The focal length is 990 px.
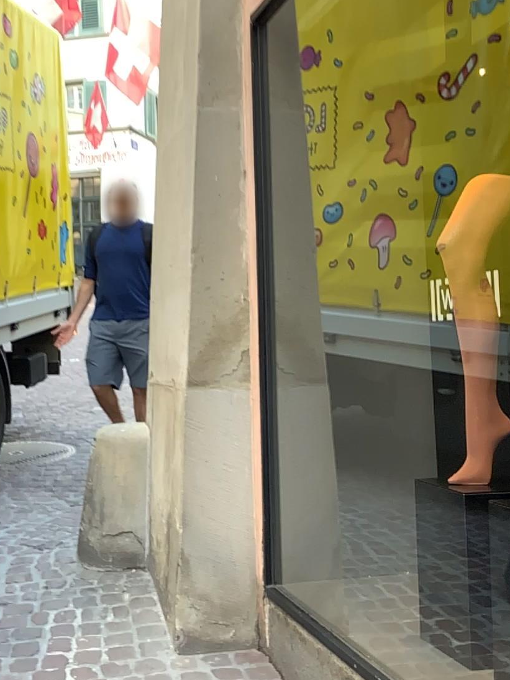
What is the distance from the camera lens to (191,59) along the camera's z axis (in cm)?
341

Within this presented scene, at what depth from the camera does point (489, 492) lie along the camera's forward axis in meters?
2.45

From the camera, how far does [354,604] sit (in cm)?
272

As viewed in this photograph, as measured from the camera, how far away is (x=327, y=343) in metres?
3.19

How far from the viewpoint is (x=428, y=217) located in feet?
10.5

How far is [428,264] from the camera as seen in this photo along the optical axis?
3.22 meters

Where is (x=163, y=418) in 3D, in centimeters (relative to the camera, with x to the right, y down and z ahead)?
(-34, 29, 363)

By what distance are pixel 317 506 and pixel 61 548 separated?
1409 millimetres

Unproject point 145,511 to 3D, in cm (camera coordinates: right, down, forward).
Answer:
(-41, 63, 367)

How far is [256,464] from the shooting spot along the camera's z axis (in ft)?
10.3

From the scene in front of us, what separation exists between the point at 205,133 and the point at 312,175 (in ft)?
1.27

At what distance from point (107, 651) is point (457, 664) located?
132 centimetres

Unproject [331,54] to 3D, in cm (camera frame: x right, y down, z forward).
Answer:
(25, -93, 321)

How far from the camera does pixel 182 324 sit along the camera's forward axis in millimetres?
3437

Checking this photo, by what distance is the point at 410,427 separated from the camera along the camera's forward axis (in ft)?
10.6
